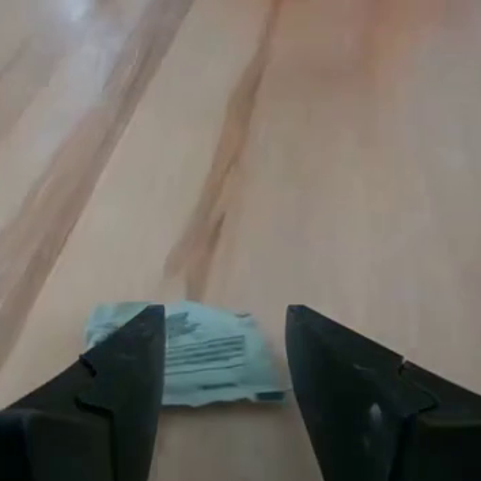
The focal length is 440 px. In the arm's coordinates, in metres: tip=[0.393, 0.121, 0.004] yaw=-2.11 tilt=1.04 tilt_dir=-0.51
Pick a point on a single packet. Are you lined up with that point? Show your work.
Single packet: at (200, 356)
Where the gripper would land, going straight down: (223, 341)
Error right in the image ≈ -0.006 m
Error up in the image ≈ -0.005 m
Image right, in the arm's axes = (cos(yaw), sin(yaw)) = (cos(-2.11), sin(-2.11)) = (-0.513, -0.858)
Image up, in the arm's axes = (-sin(yaw), cos(yaw)) = (0.858, -0.513)
Move = error right × image right + error up × image up = -0.006 × (-0.513, -0.858) + (-0.005) × (0.858, -0.513) = (-0.001, 0.008) m
Target = tip + move = (0.393, 0.121) + (-0.001, 0.008) = (0.392, 0.129) m
Distance to move = √((-0.001)² + 0.008²) = 0.008 m
Lined up (within 0.02 m)? 0.008 < 0.02, so yes
